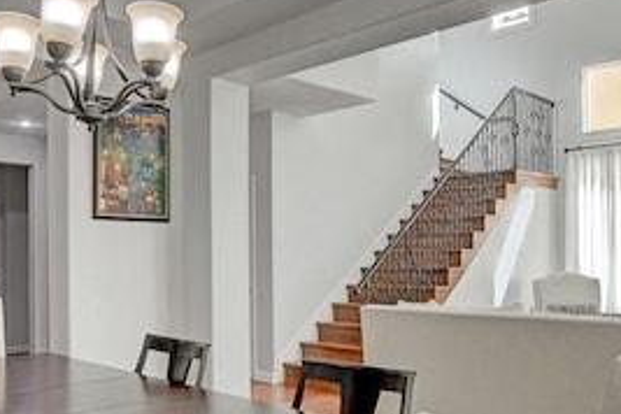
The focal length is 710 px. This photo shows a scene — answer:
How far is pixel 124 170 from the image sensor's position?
15.2ft

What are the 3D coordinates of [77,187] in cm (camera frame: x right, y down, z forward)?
(-148, -12, 442)

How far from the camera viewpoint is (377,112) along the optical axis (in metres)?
7.97

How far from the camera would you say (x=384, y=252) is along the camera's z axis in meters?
7.59

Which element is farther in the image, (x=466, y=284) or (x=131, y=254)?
(x=466, y=284)

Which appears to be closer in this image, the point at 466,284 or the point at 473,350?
the point at 473,350

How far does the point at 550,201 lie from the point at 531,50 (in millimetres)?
2018

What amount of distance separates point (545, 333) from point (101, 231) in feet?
8.99

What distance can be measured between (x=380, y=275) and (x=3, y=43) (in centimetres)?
543

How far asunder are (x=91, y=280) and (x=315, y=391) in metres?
2.50

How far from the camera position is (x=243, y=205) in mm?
4864

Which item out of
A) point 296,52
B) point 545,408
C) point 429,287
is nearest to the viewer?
point 545,408

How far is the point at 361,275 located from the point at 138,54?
5.39 m

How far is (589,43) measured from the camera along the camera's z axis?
889 centimetres

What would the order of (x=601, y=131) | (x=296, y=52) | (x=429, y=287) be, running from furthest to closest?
1. (x=601, y=131)
2. (x=429, y=287)
3. (x=296, y=52)

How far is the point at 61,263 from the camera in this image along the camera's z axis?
4.41 meters

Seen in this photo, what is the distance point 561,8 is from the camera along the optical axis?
9.15 meters

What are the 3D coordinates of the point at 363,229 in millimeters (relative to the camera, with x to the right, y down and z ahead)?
(558, 262, 7669)

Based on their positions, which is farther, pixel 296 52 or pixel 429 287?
pixel 429 287

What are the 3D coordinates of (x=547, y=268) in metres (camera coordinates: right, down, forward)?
(2.82, 0.77, 8.61)

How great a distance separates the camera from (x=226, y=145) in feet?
15.6

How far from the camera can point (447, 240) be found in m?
7.44

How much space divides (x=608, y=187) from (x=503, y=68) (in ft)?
7.17
